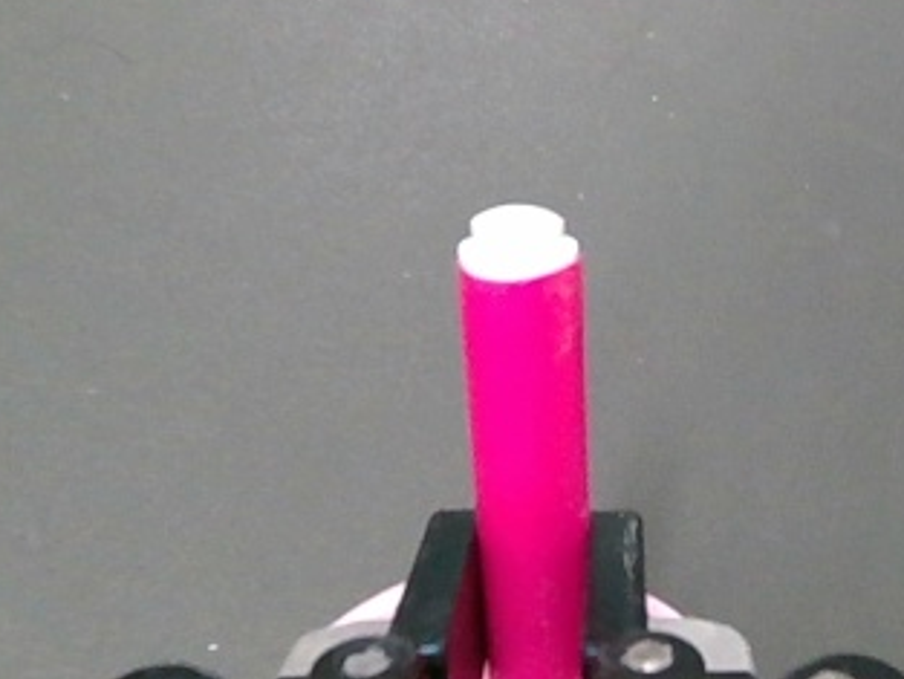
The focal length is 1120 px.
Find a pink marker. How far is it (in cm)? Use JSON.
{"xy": [521, 264], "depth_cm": 12.4}
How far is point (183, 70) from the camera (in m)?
0.33
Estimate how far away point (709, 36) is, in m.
0.40
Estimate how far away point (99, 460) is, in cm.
26.2
